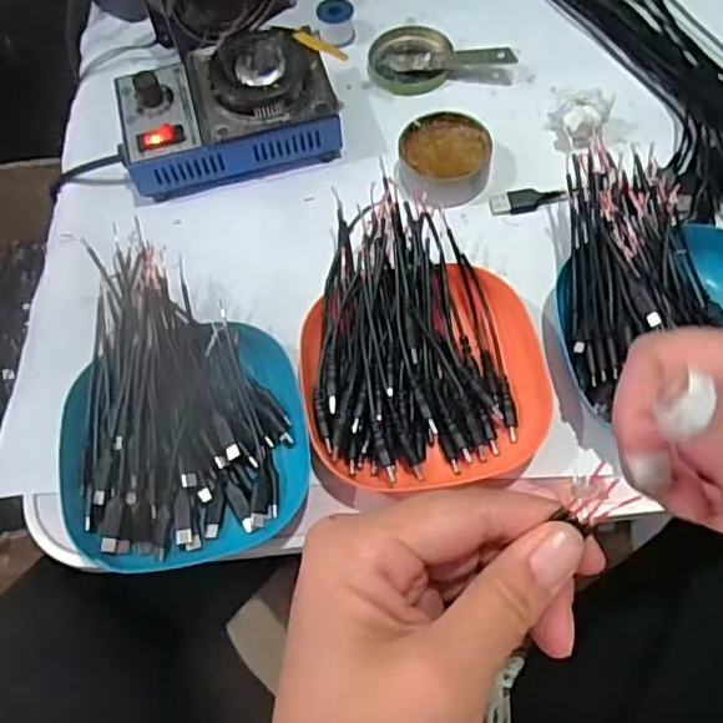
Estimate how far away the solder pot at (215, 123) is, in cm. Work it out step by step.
Opposite edges: (121, 150), (337, 100)
True size ≈ 16.0 cm
Apparent size = √((337 − 121)² + (150 − 100)²) = 222 px
Focal length ≈ 700 px
Depth = focal length × true size / apparent size = 700 × 16.0 / 222 = 50.5 cm
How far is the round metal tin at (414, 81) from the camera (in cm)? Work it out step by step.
Opposite edges: (368, 50), (453, 50)
True size ≈ 6.8 cm
Apparent size = 453 − 368 = 85 px
Depth = focal length × true size / apparent size = 700 × 6.8 / 85 = 56.0 cm
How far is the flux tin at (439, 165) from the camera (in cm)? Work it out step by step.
Opposite edges: (445, 111), (445, 208)
True size ≈ 6.8 cm
Apparent size = 208 − 111 = 97 px
Depth = focal length × true size / apparent size = 700 × 6.8 / 97 = 49.1 cm
